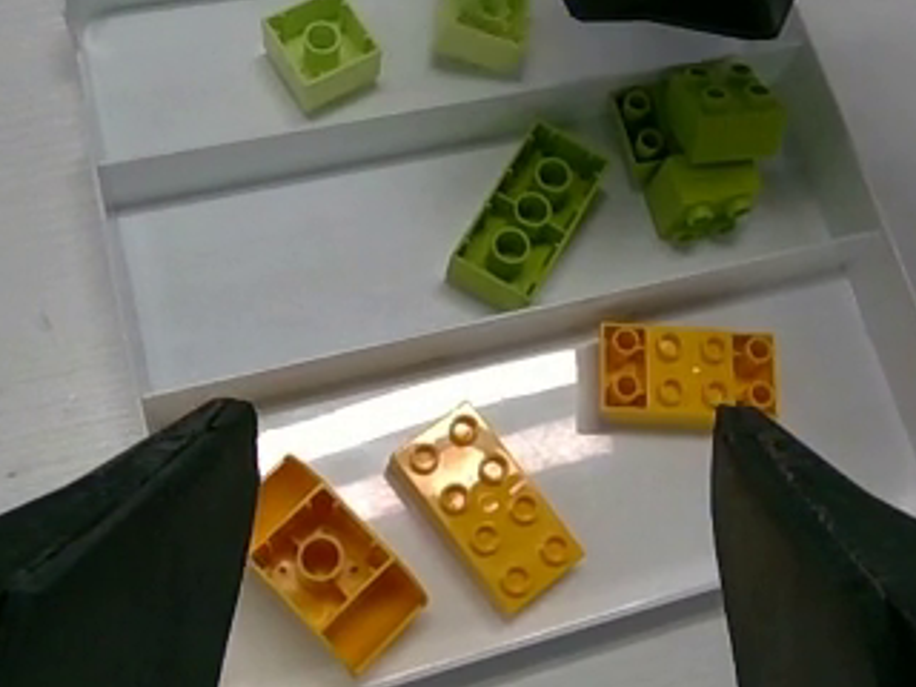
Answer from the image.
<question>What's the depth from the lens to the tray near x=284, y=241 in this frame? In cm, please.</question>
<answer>39.8 centimeters</answer>
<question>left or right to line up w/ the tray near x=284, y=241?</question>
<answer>Left</answer>
